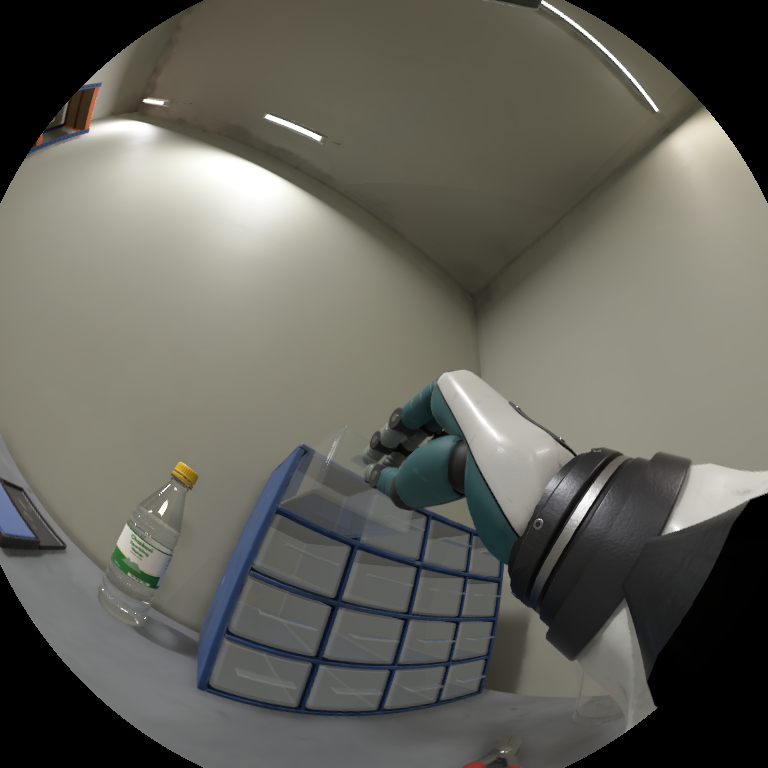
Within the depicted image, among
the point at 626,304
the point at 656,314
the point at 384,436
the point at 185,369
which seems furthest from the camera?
the point at 626,304

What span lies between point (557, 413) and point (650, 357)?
32.1 centimetres

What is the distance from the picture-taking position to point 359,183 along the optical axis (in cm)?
130.5

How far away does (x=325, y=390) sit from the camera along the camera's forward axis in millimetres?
542

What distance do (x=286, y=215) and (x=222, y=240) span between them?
389 mm

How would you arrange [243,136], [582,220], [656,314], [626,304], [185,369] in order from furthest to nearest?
[243,136] > [582,220] > [626,304] > [656,314] > [185,369]

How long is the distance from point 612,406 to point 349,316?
76.3 centimetres

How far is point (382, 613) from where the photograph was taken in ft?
0.658

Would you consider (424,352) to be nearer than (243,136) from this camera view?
Yes

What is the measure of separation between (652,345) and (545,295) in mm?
626

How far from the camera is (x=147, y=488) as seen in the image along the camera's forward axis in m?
0.239

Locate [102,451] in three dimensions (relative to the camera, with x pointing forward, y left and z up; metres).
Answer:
(0.207, 0.430, -0.103)

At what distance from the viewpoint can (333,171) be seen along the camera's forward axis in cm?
126.5

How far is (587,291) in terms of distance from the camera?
0.708 m

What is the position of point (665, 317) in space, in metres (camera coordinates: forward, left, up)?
(0.369, -0.763, 0.180)

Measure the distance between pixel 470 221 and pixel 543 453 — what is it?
1.717 meters

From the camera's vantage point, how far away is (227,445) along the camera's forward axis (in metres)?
0.359

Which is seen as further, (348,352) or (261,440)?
(348,352)

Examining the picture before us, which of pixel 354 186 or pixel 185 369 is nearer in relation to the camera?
pixel 185 369

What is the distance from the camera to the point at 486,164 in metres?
1.043

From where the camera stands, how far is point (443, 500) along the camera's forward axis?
0.099m

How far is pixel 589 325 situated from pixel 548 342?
0.177m

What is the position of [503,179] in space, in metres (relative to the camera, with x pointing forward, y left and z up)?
(1.078, -0.724, 1.238)
